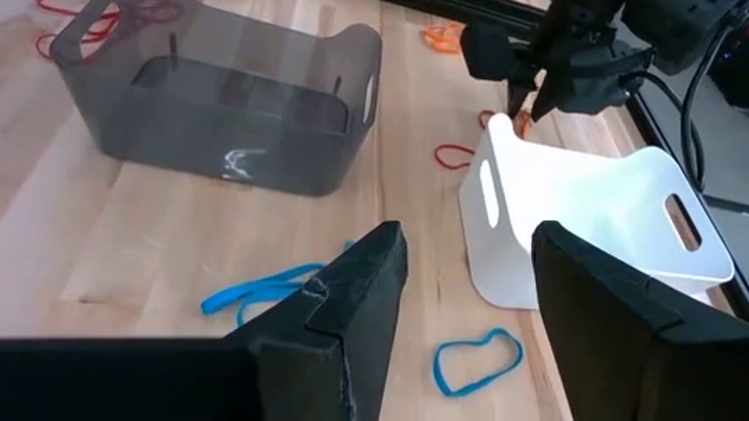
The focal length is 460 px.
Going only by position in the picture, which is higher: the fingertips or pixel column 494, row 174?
pixel column 494, row 174
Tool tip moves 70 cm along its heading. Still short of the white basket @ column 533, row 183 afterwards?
no
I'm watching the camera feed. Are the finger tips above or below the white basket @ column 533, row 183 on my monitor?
below
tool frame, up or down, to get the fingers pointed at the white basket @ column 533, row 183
down
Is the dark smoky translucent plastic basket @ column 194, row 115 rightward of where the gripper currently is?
no
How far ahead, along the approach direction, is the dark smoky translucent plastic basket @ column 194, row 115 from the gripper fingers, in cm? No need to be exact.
18
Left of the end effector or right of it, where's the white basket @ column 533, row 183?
right
